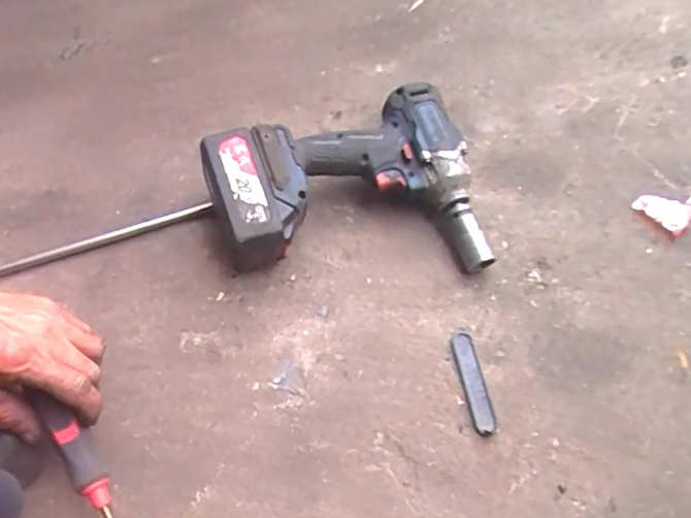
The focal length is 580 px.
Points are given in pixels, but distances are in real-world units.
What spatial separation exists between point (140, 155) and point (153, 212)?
0.077 metres

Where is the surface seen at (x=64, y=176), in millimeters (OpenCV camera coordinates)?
(-289, -84, 601)

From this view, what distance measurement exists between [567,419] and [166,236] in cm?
40.6

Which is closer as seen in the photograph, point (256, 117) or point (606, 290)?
point (606, 290)

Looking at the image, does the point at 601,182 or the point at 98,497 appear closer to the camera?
the point at 98,497

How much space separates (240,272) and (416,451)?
230mm

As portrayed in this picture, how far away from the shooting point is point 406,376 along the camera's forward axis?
20.40 inches

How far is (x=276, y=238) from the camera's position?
50.0cm

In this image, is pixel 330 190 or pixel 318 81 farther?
pixel 318 81

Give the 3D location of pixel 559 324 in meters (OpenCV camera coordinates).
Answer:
(0.200, 0.061, 0.546)

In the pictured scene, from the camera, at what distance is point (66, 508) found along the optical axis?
45.7 cm

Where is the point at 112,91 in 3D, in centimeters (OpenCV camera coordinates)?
(-26.5, -19.1, 66.3)

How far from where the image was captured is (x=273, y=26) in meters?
0.748

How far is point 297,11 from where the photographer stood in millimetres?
772

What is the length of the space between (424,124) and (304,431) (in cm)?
31.4

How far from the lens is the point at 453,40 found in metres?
0.691

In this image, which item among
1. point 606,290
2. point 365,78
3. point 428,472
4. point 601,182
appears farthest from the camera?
point 365,78

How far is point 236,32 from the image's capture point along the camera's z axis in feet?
2.471

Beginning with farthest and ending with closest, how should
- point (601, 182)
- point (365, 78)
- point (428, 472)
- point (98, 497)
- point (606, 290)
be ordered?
point (365, 78) → point (601, 182) → point (606, 290) → point (428, 472) → point (98, 497)

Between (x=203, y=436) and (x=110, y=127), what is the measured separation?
1.178 feet

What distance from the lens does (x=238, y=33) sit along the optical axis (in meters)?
0.753

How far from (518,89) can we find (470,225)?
0.744 ft

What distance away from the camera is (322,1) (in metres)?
0.804
